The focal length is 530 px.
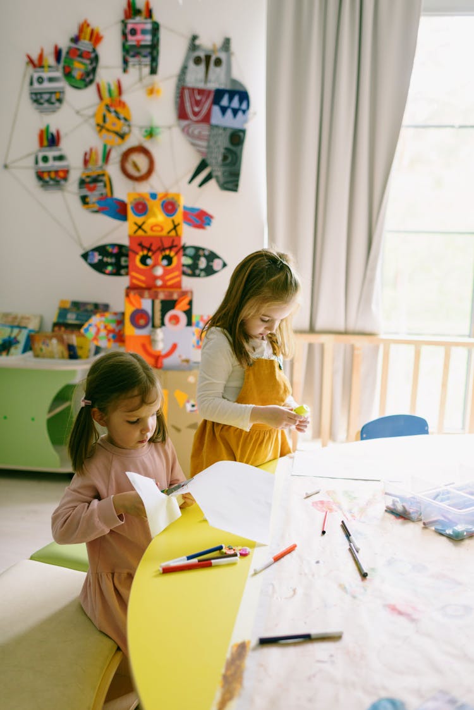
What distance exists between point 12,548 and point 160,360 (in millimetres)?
949

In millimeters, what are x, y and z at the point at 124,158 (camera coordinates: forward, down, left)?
(2609, -961, 549)

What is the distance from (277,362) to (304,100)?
154cm

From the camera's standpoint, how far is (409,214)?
2689 mm

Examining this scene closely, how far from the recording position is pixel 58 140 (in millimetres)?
2650

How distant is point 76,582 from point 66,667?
0.79ft

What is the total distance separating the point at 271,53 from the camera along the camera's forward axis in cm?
243

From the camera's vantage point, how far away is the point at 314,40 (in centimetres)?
238

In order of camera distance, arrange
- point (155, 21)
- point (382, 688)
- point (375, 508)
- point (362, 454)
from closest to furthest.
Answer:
point (382, 688), point (375, 508), point (362, 454), point (155, 21)

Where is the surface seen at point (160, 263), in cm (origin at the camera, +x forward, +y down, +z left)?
(238, -41, 34)

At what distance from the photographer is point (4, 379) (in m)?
2.50

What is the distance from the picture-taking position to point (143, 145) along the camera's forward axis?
2604mm

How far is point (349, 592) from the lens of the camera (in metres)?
0.74

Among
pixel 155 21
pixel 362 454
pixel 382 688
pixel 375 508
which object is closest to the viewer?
pixel 382 688

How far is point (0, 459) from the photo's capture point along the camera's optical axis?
258 centimetres

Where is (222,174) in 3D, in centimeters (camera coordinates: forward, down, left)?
(259, -87, 7)

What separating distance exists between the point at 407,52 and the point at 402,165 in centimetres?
49

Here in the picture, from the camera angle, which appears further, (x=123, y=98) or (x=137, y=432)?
(x=123, y=98)

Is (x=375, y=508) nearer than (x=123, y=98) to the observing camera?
Yes

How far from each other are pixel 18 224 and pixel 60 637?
7.56 ft

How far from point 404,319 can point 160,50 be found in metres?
1.77

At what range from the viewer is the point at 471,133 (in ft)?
8.50

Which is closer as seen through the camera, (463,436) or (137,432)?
(137,432)
